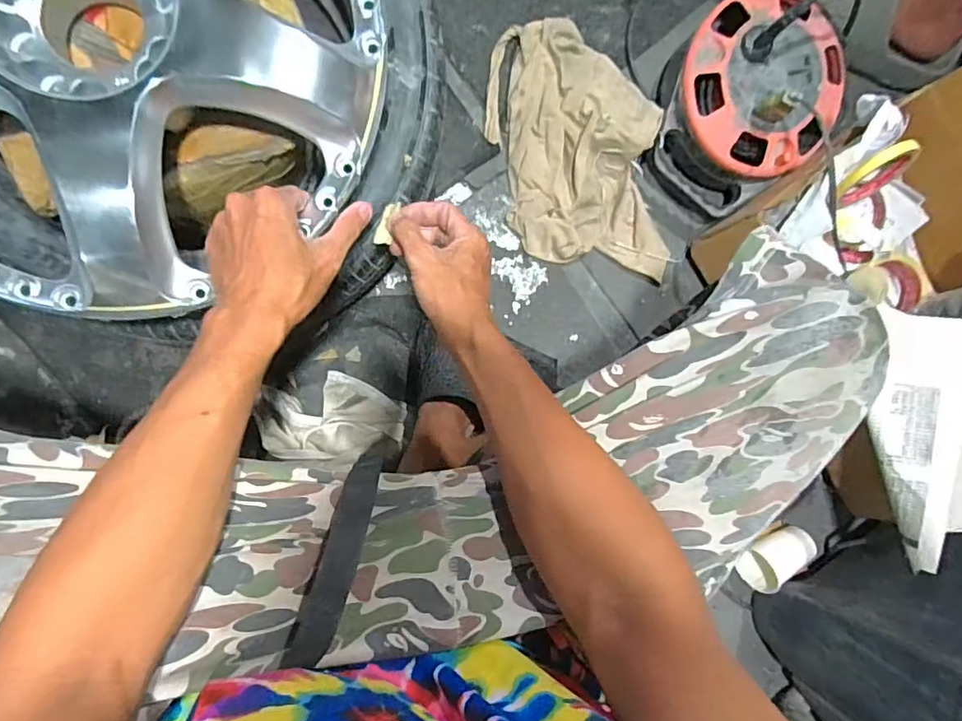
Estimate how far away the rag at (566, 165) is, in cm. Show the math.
Endpoints: (549, 17), (566, 264)
Actual size ≈ 30.6 cm
Size in pixels = √((566 − 549)² + (264 − 17)²) = 248 px
Focal length ≈ 540 px
Depth = focal length × actual size / size in pixels = 540 × 30.6 / 248 = 66.6 cm
